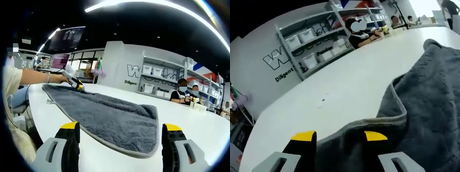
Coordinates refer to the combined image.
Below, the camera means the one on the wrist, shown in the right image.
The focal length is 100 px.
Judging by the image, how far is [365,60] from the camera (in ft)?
1.67

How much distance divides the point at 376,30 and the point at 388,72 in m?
1.07

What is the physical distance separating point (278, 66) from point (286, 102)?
6.676ft

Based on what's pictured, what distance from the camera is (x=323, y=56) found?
82.58 inches

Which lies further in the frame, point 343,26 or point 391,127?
point 343,26

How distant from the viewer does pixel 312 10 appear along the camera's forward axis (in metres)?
2.20

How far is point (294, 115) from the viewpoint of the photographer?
291mm

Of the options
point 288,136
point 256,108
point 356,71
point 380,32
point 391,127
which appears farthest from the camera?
point 256,108

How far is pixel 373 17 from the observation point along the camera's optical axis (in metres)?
2.69

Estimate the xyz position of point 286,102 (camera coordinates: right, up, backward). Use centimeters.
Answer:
(-33.9, -9.4, -48.4)

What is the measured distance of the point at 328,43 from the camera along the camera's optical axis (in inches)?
103.88

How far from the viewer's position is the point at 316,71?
2416 millimetres

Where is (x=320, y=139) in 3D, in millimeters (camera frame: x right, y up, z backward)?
(-45, -102, -160)

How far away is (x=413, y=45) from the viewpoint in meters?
0.39

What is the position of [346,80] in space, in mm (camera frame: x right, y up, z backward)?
(5, 21, -367)

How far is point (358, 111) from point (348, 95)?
0.08 m

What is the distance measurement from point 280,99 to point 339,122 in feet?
2.15

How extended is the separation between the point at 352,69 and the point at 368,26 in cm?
362.7

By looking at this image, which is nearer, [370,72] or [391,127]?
[391,127]

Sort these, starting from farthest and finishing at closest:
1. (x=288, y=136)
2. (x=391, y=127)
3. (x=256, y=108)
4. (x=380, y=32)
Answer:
(x=256, y=108), (x=380, y=32), (x=288, y=136), (x=391, y=127)

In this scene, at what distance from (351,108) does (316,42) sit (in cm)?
268.6

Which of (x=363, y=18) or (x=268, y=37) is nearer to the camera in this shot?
(x=268, y=37)

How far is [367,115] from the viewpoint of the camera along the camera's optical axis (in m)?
0.17
